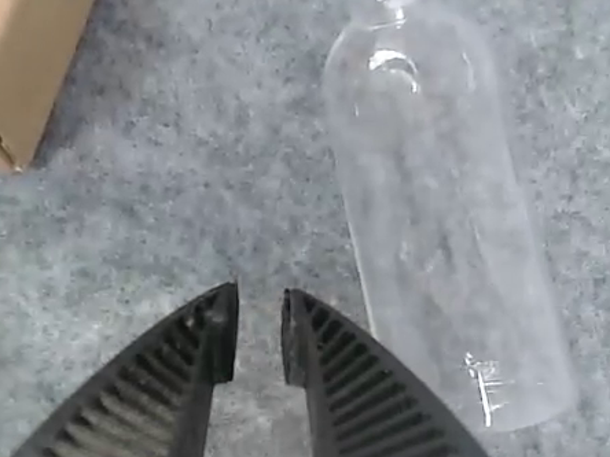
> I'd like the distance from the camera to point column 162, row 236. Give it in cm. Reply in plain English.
15.5 cm from the camera.
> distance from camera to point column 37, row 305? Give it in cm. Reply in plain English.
Depth: 14.6 cm.
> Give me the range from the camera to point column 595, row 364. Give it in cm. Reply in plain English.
Around 17.7 cm.
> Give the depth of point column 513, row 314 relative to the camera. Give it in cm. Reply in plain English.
The camera is 17.3 cm from point column 513, row 314.
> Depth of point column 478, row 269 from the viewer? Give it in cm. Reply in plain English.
About 17.3 cm from the camera.
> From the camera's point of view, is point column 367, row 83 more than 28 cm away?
no
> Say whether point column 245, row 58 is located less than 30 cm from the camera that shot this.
yes
